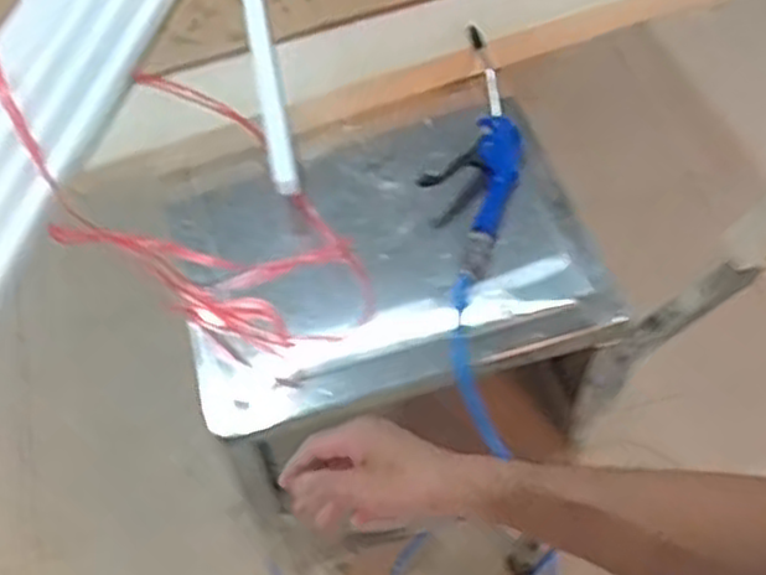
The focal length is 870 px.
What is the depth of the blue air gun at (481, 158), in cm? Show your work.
Endpoints: (474, 25), (457, 311)
Physical size: about 28.9 cm
Size in pixels = sqrt((474 - 457)^2 + (311 - 25)^2) = 287 px
Distance from the camera = focal length * physical size / size in pixels = 870 * 28.9 / 287 = 87.6 cm
